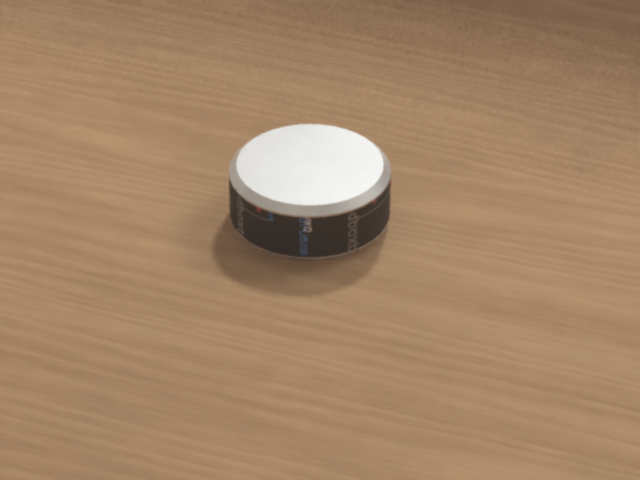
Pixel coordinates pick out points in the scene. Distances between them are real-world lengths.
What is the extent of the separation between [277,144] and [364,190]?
2.47 inches

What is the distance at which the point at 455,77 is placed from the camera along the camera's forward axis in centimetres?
130.7

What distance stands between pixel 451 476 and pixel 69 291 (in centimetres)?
23.5

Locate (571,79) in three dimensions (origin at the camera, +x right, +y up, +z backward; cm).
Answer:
(14.7, 9.4, -130.5)

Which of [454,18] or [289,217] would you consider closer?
[289,217]

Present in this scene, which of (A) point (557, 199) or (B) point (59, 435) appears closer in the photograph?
(B) point (59, 435)

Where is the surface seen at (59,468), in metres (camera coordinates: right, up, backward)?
(-0.119, -0.105, -1.024)

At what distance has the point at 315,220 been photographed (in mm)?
1138

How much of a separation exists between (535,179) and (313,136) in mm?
127

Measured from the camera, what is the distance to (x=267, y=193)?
1145 millimetres

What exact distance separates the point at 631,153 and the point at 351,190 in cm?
18.4

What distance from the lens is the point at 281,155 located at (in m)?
1.17

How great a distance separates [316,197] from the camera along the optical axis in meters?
1.14

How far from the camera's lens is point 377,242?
117.1 cm

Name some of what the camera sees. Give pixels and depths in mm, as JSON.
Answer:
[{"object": "can", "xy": [309, 192], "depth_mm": 1146}]

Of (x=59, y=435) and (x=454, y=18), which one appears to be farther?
(x=454, y=18)

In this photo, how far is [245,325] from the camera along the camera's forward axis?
111.2 centimetres

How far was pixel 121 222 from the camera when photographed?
46.66 inches
